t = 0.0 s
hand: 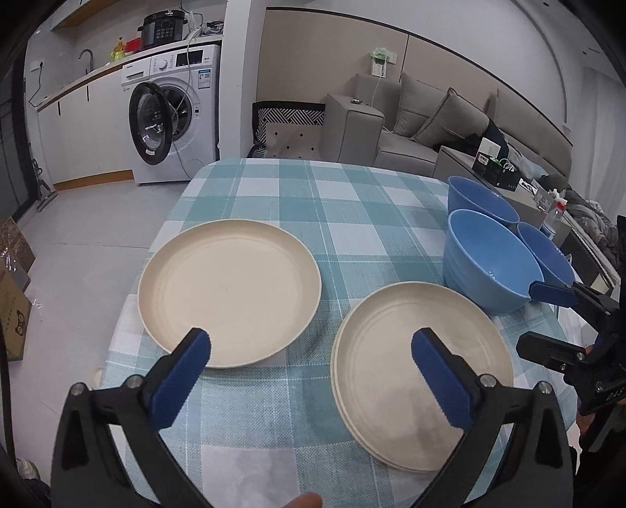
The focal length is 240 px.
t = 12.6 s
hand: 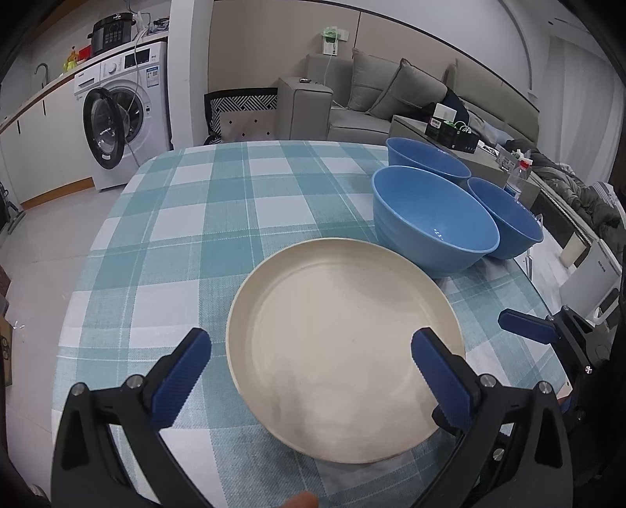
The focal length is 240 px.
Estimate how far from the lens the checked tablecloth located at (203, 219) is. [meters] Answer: It's roughly 0.304 m from the lens.
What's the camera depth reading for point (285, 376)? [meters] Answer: The camera is 0.166 m from point (285, 376).
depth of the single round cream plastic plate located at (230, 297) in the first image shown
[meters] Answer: It's about 0.246 m away.
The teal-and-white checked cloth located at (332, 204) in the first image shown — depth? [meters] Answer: Looks like 0.415 m.
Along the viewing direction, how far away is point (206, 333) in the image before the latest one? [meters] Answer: Looks like 0.100 m.
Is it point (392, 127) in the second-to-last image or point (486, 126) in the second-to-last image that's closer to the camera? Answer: Pretty sure it's point (486, 126) in the second-to-last image.
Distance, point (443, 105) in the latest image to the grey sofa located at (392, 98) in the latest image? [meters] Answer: I get 0.560 m.
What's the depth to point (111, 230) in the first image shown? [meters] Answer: Around 0.948 m.
